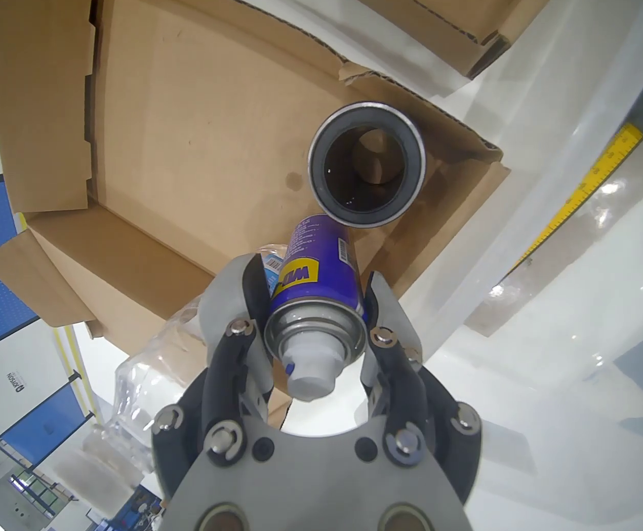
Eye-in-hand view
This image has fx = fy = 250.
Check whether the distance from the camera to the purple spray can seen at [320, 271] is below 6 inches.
Yep.
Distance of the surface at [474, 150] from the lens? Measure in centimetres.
Approximately 10.8 centimetres.
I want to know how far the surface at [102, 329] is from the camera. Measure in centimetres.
Approximately 37.6 centimetres.
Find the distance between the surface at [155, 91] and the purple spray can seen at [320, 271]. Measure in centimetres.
Approximately 20.4 centimetres.
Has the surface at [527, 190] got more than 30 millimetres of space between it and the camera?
Yep.
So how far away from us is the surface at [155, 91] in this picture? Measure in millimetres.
Approximately 184 millimetres.
